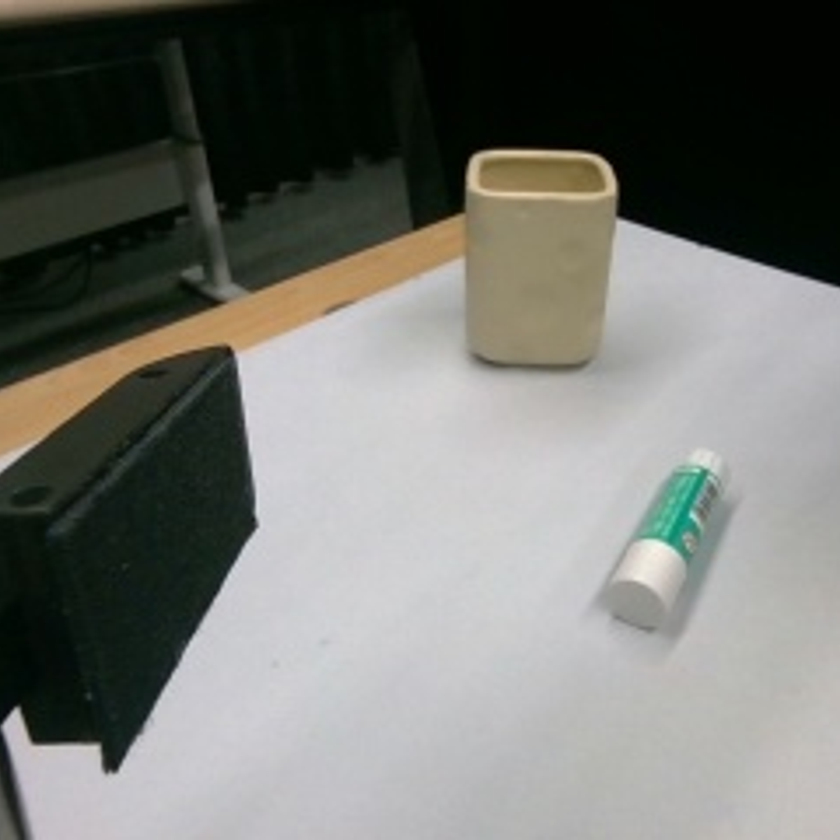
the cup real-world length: 12.8 cm.
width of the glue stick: 2.2 cm.
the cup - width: 7.8 cm.
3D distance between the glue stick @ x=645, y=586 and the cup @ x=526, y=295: 19.3 cm.
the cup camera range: 42.4 cm.
